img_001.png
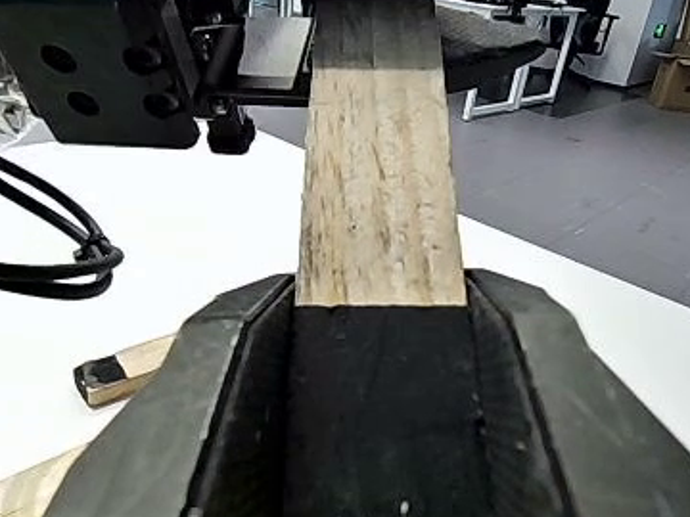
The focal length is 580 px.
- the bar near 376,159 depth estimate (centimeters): 11.1
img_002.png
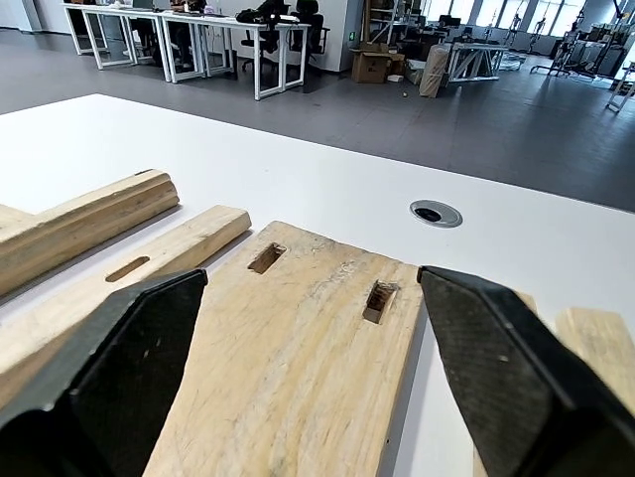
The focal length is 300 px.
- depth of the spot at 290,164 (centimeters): 42.0
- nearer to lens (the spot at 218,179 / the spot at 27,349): spot at 27,349
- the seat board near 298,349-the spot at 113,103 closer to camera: seat board near 298,349
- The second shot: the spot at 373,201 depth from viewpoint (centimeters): 35.7
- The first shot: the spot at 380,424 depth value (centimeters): 8.3
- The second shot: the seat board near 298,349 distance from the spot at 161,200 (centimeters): 22.2
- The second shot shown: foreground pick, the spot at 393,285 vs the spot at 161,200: spot at 393,285
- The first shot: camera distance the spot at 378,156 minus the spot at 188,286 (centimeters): -29.1
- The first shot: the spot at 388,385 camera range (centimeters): 8.6
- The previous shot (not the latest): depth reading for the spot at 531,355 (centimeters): 6.9
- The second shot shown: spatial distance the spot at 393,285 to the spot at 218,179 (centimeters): 26.2
